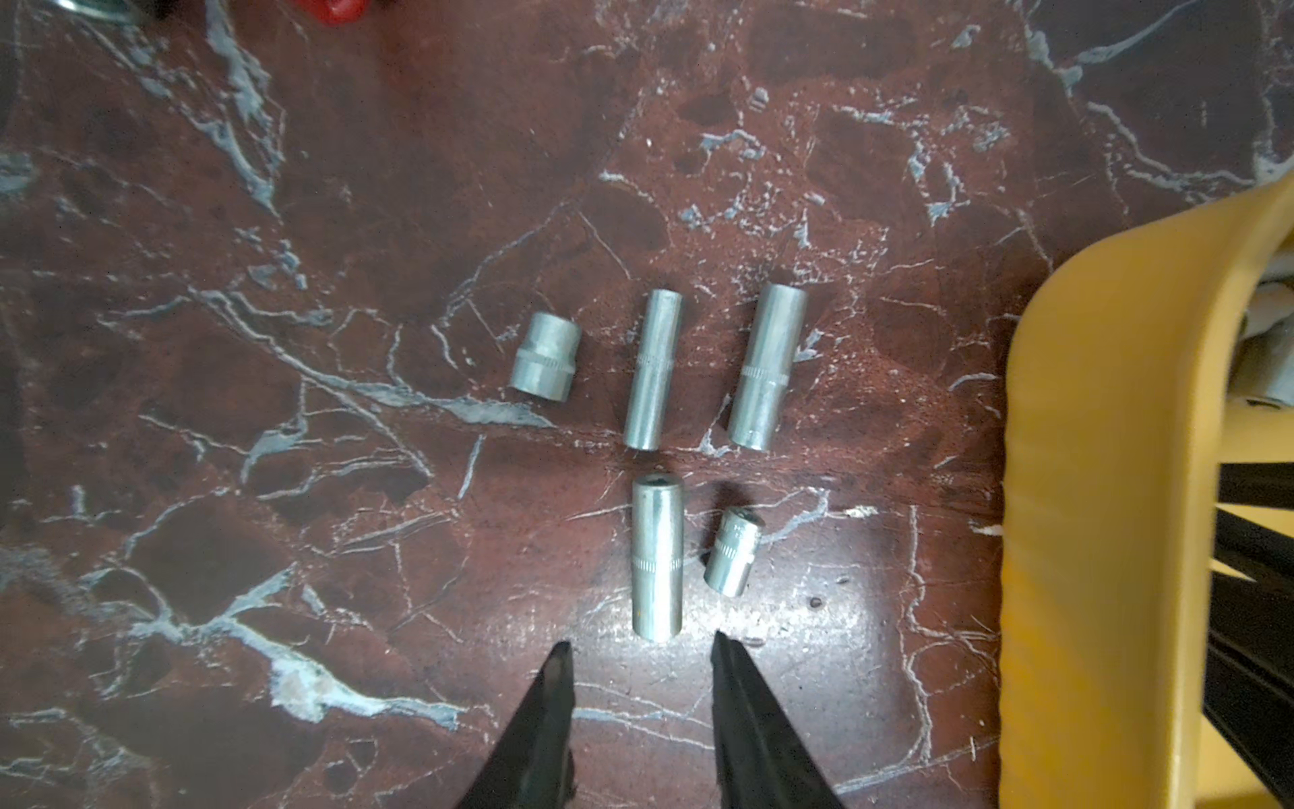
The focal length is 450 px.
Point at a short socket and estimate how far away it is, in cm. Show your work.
Pixel: (546, 355)
Edge pixels: (536, 395), (557, 317)
Span in the image = sqrt((557 - 536)^2 + (395 - 317)^2) = 81 px
Actual span ≈ 2.2 cm
Depth = focal length * actual span / span in the image = 450 * 2.2 / 81 = 12.2 cm
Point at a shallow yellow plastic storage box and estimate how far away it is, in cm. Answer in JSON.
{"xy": [1121, 439], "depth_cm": 10.8}
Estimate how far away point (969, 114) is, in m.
0.146
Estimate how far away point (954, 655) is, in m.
0.166
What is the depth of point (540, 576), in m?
0.157
